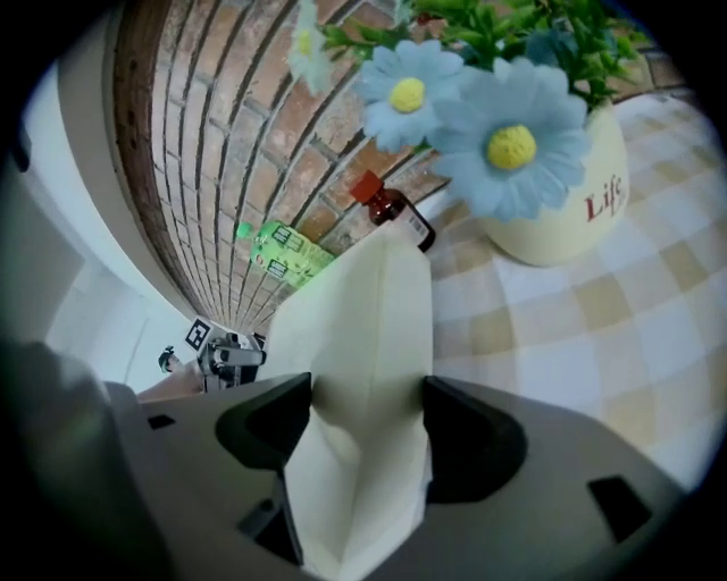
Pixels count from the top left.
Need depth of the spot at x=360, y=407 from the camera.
Maybe 6.5 cm.
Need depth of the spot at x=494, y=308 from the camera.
Maybe 10.5 cm.
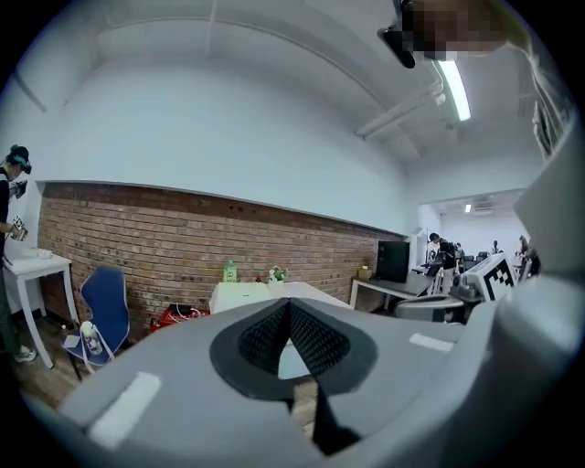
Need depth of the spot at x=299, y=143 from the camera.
Maybe 121.1 cm.
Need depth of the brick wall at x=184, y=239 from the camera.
Maybe 87.9 cm.
